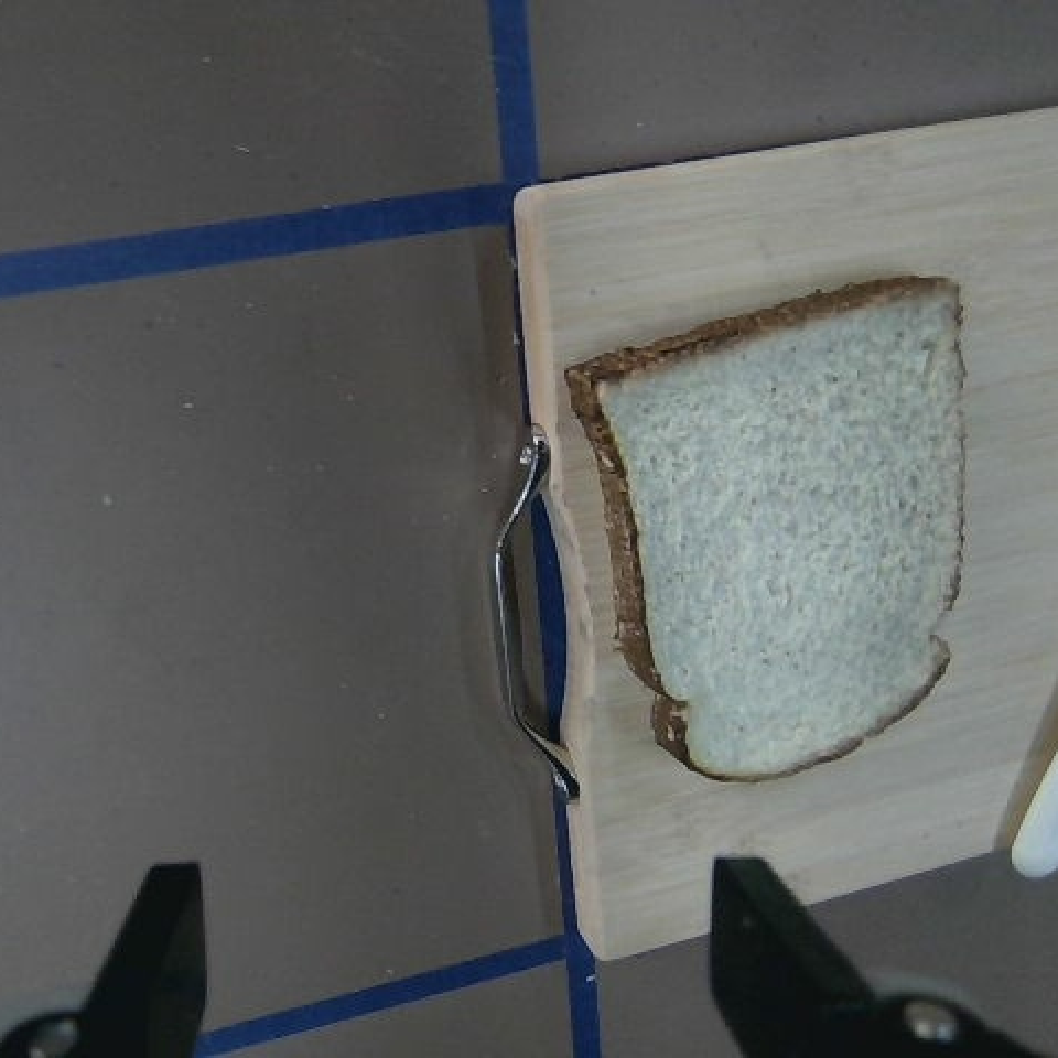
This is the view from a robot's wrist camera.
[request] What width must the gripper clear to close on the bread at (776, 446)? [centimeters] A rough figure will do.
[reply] 10 centimeters.
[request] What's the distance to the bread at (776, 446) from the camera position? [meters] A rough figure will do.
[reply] 0.28 meters.
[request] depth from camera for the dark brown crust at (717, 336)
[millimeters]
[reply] 265 millimeters.
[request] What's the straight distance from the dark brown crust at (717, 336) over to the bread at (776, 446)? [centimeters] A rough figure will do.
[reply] 4 centimeters.
